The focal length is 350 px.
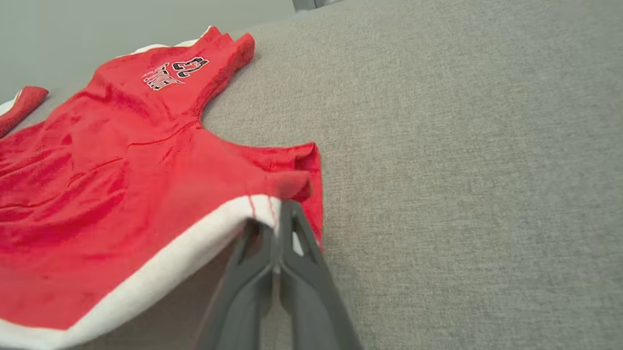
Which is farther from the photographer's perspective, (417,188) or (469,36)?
(469,36)

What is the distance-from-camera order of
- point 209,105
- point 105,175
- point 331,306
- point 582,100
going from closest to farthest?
point 331,306 → point 582,100 → point 105,175 → point 209,105

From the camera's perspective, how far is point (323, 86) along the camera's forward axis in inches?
9.92

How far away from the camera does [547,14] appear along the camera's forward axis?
248 millimetres

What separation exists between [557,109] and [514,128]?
0.078 ft

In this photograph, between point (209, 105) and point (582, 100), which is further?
point (209, 105)

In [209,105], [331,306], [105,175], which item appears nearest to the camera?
[331,306]

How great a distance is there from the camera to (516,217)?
0.534 feet

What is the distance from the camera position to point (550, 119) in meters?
0.190

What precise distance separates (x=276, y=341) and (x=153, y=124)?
0.622 feet

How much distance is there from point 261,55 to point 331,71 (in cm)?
8.2

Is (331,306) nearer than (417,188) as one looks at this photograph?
Yes

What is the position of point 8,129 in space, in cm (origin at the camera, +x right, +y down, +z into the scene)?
(-34.5, -5.3, 36.0)

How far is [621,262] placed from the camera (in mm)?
143

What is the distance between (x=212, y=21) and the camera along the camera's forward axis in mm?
661

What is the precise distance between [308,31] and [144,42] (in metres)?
0.531

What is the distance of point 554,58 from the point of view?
218mm

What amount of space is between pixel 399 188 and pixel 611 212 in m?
0.083

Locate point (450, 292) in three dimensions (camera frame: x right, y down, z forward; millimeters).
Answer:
(56, 48, 150)

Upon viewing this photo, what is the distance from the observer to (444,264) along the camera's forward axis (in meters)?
0.157

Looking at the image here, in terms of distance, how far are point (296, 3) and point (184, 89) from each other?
0.443m

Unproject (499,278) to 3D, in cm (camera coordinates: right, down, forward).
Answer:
(7.5, 4.2, 14.9)

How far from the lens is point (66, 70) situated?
765mm
